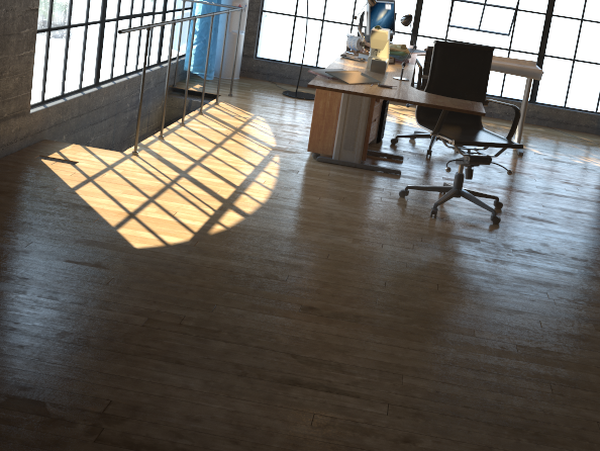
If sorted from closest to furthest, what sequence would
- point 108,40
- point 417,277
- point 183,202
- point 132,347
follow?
point 132,347, point 417,277, point 183,202, point 108,40

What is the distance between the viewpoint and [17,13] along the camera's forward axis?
199 inches

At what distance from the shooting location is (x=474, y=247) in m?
4.86

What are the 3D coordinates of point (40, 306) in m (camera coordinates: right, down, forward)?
(-0.96, 0.30, 3.41)

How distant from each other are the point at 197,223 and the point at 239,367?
1.54 meters

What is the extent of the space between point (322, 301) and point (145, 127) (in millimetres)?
4548

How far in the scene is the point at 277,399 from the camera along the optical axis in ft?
9.77

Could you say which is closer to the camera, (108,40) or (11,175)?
(11,175)

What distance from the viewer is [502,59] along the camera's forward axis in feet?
25.6

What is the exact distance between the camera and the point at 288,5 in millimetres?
24704

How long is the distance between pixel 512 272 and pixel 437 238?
0.53 metres

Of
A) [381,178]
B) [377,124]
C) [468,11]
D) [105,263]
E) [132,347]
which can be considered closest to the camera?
[132,347]

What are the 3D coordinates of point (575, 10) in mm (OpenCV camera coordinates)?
(6134, -4759, 19243)

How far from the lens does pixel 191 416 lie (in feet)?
9.24

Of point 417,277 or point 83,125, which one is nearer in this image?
point 417,277

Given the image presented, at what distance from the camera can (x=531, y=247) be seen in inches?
197

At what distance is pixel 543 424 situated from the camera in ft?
10.0

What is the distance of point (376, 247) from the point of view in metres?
4.63

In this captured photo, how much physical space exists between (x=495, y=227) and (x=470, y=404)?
7.66ft

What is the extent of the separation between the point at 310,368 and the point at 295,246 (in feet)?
4.29

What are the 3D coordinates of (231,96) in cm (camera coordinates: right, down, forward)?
(-64, -121, 834)

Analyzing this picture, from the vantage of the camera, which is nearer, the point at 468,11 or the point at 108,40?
the point at 108,40

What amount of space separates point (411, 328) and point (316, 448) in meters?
1.06
